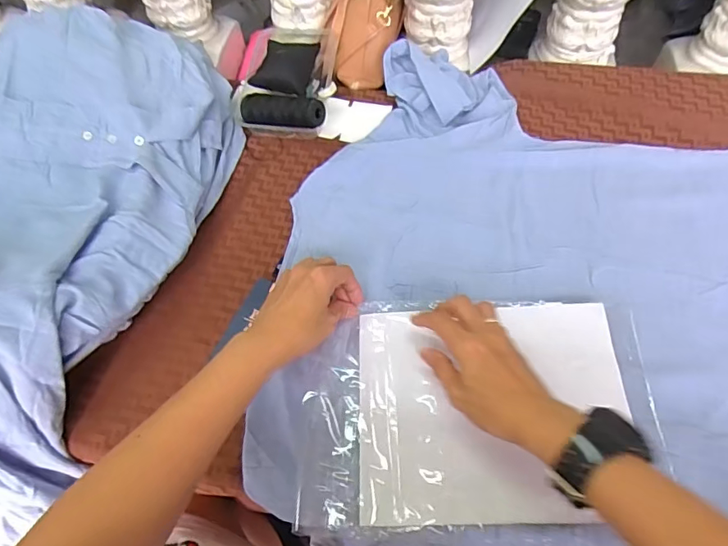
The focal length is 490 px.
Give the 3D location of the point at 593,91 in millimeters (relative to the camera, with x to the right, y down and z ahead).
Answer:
(310, -246, 662)

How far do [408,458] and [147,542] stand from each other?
21.8cm

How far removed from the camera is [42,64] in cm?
60.2

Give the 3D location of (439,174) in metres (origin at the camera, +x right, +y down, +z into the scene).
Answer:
(0.096, -0.125, 0.617)

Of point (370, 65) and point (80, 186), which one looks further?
point (370, 65)

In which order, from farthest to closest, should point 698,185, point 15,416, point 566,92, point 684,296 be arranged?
1. point 566,92
2. point 698,185
3. point 684,296
4. point 15,416

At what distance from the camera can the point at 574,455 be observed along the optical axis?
1.061 ft

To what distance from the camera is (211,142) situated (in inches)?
24.28

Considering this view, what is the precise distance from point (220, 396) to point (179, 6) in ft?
2.100

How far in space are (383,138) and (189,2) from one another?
38.6 cm

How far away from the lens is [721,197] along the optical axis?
581 mm

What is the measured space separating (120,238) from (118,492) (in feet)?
0.893

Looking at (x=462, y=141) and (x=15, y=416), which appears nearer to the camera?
(x=15, y=416)

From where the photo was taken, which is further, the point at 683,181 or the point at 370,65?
the point at 370,65

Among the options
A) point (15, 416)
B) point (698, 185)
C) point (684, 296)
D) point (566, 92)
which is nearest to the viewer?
point (15, 416)

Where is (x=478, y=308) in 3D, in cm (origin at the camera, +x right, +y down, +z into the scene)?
(10.5, 3.3, 44.8)

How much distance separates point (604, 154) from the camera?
0.614 meters

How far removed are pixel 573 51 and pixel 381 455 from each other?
1.984ft

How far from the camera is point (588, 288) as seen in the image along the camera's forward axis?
52.7cm

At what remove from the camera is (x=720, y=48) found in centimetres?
65.9

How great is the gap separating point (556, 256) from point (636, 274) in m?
0.084

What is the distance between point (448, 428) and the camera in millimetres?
455

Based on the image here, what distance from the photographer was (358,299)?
52.7 cm
